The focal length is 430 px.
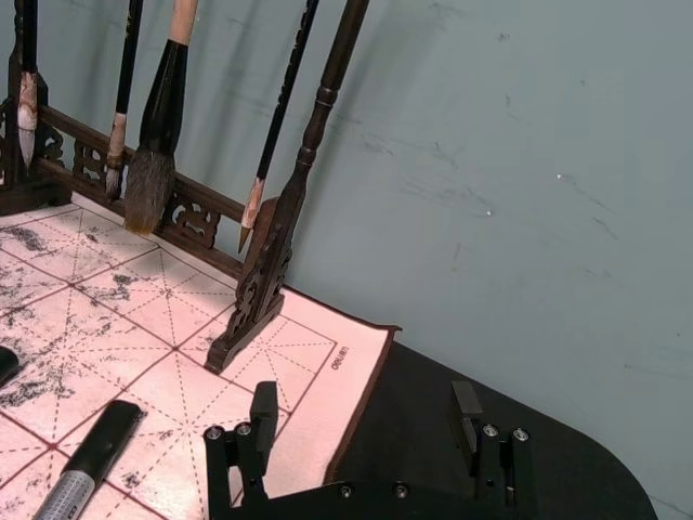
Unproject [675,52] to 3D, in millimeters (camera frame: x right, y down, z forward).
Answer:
(238, -149, 304)

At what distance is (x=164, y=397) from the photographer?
10.74 inches

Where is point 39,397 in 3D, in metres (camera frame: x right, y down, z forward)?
(-0.176, 0.079, 0.244)

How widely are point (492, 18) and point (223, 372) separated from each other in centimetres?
33.6

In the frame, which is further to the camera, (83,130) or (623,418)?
(623,418)

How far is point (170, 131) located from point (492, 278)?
29.4 centimetres

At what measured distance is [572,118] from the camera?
335 millimetres

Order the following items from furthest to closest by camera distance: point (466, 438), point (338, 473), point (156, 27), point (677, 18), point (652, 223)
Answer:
point (156, 27)
point (652, 223)
point (677, 18)
point (338, 473)
point (466, 438)

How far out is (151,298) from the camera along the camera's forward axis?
34.8 centimetres

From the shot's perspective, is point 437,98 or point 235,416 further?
point 437,98

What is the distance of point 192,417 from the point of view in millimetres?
267

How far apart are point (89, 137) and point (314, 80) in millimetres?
190

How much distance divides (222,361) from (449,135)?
25.8cm

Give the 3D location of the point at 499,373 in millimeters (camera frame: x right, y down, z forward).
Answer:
(155, 113, 424)

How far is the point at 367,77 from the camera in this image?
0.366 metres

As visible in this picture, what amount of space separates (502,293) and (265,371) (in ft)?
0.740

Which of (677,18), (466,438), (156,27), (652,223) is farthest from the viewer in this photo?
(156,27)

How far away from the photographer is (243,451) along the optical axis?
0.445 ft

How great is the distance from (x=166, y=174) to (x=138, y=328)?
11.5cm

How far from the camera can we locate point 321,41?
0.363 meters

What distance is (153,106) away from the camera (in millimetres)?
278

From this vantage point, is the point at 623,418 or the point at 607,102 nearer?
the point at 607,102

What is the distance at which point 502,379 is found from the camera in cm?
42.5
